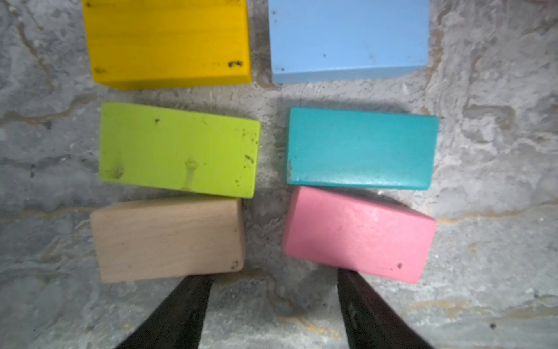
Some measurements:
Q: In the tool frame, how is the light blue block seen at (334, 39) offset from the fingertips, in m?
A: Right: 0.022 metres, up: 0.094 metres, forward: 0.023 metres.
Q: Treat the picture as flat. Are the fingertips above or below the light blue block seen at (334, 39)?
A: Below.
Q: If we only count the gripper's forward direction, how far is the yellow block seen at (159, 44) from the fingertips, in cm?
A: 2.1 centimetres.
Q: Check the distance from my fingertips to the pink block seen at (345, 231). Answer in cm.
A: 4.0 centimetres.
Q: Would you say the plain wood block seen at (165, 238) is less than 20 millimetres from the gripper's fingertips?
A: No.
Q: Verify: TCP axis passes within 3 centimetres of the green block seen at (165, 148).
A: No.
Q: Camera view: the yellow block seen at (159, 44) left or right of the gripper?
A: Left.
